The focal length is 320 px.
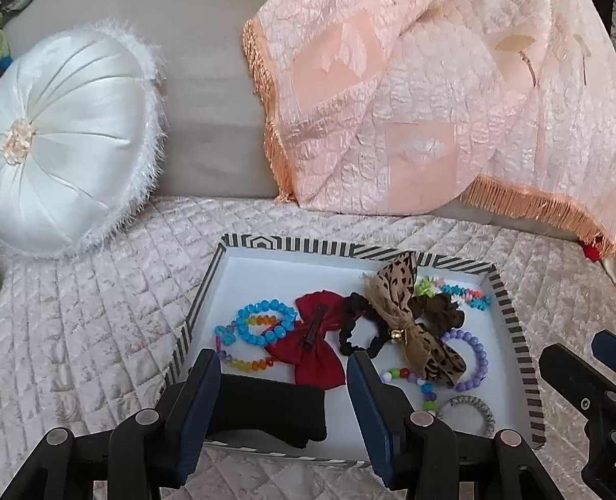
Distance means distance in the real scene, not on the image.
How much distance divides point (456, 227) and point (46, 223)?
1.980ft

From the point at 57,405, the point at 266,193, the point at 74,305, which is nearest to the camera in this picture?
the point at 57,405

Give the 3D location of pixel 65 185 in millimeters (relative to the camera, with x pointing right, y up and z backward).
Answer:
(-310, 94, -315)

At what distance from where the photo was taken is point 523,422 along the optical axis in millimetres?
212

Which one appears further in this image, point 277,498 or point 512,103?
point 512,103

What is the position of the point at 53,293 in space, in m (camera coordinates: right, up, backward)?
(-0.332, -0.047, -0.313)

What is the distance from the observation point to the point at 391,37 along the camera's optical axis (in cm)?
35.6

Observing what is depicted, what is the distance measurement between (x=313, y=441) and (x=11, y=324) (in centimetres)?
40.2

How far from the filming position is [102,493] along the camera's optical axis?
15.4 cm

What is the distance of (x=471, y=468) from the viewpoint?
0.194 ft

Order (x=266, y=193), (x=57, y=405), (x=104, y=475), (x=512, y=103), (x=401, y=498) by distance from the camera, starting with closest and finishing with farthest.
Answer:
(x=104, y=475) < (x=401, y=498) < (x=57, y=405) < (x=512, y=103) < (x=266, y=193)

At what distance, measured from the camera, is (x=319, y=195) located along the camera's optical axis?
18.60 inches

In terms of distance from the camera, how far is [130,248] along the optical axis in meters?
0.39

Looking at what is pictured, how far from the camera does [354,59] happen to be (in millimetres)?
362

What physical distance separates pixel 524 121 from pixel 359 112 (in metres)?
0.26

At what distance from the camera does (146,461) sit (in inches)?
2.09

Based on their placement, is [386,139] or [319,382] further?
[386,139]

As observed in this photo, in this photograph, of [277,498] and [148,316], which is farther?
[148,316]

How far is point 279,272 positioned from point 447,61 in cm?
38.8

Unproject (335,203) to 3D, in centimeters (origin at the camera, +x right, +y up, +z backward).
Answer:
(4.1, 6.9, -46.3)

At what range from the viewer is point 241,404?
0.20m

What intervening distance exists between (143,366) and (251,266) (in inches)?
6.51

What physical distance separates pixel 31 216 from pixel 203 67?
1.074 feet
